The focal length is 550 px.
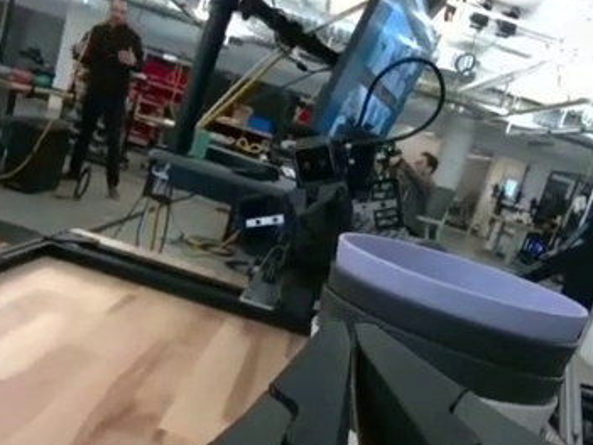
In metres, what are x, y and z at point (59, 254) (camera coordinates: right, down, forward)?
(-0.261, 0.036, 0.601)

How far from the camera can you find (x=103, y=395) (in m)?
0.39

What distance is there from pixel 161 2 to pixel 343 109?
4.38 metres

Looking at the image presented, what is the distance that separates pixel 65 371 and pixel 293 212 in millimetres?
283

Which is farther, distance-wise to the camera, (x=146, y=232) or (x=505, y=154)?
(x=505, y=154)

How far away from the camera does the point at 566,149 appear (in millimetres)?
4288

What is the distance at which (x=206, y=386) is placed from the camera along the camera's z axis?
43.2 centimetres

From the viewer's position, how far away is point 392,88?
0.68 metres

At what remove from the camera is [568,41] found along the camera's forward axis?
431.1 centimetres

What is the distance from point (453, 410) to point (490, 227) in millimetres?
4553

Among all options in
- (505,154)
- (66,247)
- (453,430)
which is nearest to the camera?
(453,430)

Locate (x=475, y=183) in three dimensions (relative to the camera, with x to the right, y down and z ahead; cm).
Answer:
(142.7, -30.6, 437.3)

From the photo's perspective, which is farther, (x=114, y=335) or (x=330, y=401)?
(x=114, y=335)

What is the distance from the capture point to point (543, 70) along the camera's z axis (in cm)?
442.5

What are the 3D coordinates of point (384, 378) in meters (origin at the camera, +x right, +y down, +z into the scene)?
(0.013, 0.023, 0.078)

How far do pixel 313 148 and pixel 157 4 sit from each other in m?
4.45

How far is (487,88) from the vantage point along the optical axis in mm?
4550

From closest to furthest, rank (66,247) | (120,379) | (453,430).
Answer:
1. (453,430)
2. (120,379)
3. (66,247)

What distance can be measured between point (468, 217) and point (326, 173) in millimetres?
4050

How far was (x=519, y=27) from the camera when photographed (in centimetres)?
439.7

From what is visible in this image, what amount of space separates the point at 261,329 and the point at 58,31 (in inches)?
186.50

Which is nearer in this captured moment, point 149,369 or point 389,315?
point 389,315

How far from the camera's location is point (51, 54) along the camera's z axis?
458.0 centimetres
